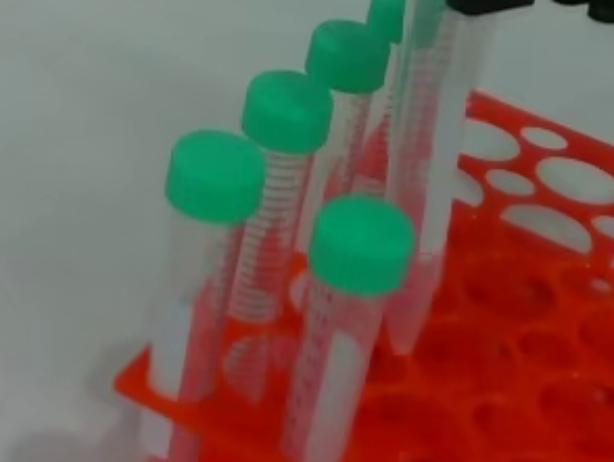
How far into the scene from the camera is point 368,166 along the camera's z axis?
0.36 m

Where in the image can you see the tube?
(424,168)

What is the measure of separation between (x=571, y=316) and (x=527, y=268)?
0.02 m

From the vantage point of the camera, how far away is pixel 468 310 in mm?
348

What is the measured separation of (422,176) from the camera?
0.30 m

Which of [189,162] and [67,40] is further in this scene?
[67,40]

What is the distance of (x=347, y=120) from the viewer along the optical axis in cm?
33.1

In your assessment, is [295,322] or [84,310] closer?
[295,322]

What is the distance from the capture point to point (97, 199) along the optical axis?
0.44 m

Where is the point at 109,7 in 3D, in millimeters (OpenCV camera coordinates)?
(-87, -99, 558)

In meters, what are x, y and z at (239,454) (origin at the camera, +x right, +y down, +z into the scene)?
(-0.015, 0.051, 0.289)

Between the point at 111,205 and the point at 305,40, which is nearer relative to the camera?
the point at 111,205

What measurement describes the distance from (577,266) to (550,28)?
275 mm

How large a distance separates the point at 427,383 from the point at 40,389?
0.376 feet

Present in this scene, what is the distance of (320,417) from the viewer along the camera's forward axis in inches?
11.03

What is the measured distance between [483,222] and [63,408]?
138 mm

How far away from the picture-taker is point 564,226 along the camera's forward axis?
414 millimetres

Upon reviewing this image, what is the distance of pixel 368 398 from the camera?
0.31 metres
